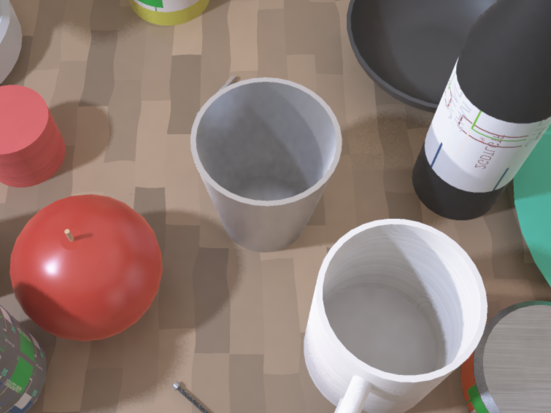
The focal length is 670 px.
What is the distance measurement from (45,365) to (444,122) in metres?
0.269

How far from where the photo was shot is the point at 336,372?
0.337 m

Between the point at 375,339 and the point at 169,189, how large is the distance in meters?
0.167

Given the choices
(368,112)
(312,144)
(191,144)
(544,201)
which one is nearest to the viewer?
(191,144)

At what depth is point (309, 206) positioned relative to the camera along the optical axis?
1.234ft

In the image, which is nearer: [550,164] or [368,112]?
[550,164]

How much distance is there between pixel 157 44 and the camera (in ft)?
1.667

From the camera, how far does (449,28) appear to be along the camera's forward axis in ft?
1.696

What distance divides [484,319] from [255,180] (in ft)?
0.623

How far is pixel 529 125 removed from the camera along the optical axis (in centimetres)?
34.7

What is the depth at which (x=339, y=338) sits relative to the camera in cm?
40.5

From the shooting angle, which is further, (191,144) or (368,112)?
(368,112)

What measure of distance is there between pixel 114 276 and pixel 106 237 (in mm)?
21

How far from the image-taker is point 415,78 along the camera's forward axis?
0.495m

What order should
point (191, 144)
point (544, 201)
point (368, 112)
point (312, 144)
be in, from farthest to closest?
point (368, 112) → point (544, 201) → point (312, 144) → point (191, 144)

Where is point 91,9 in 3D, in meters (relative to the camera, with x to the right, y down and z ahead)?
(-0.143, -0.153, 0.522)

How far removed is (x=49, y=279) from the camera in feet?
1.136

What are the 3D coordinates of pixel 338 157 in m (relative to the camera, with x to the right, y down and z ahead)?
(0.034, -0.026, 0.361)

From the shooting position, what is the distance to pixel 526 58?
12.30 inches

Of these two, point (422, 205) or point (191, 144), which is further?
point (422, 205)

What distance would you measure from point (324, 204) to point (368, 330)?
90 millimetres

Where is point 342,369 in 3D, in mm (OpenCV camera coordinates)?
(32, 79, 326)

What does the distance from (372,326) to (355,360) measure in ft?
0.346
